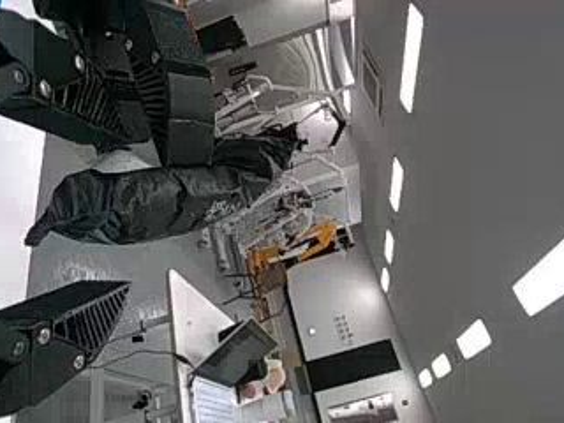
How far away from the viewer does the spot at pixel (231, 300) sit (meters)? 4.35 m.
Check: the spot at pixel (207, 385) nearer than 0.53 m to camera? No.
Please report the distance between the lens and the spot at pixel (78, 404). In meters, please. 1.62 m.
